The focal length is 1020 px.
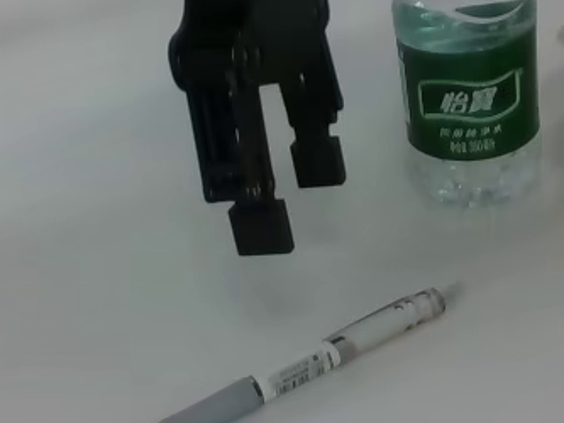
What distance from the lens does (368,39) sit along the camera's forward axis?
2.117 ft

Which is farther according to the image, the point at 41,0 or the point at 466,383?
the point at 41,0

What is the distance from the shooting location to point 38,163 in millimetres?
581

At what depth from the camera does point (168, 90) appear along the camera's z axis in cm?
63.3

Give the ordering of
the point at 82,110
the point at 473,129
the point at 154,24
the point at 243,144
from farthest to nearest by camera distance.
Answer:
the point at 154,24
the point at 82,110
the point at 473,129
the point at 243,144

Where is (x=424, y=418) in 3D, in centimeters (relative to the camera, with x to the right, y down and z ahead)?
(5.1, 7.4, 37.2)

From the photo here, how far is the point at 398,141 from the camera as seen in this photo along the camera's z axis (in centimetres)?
53.6

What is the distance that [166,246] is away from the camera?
49.0cm

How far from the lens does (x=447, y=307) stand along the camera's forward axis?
421 millimetres

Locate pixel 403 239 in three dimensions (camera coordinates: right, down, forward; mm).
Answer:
(55, 13, 463)

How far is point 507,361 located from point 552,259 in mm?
65

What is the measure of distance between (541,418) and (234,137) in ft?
0.48

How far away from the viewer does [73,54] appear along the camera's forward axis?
2.309ft

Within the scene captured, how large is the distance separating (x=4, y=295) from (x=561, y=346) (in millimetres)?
251

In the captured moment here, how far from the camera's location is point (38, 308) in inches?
18.32

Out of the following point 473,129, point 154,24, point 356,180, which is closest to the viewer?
point 473,129

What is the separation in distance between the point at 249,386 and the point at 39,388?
0.09 metres

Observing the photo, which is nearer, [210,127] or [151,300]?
[210,127]

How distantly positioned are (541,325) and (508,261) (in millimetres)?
43

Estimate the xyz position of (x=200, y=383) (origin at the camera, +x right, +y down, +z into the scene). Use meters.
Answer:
(-0.032, 0.068, 0.406)

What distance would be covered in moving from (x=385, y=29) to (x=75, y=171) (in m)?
0.22

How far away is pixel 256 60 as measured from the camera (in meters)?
0.37

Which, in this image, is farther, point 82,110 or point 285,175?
point 82,110
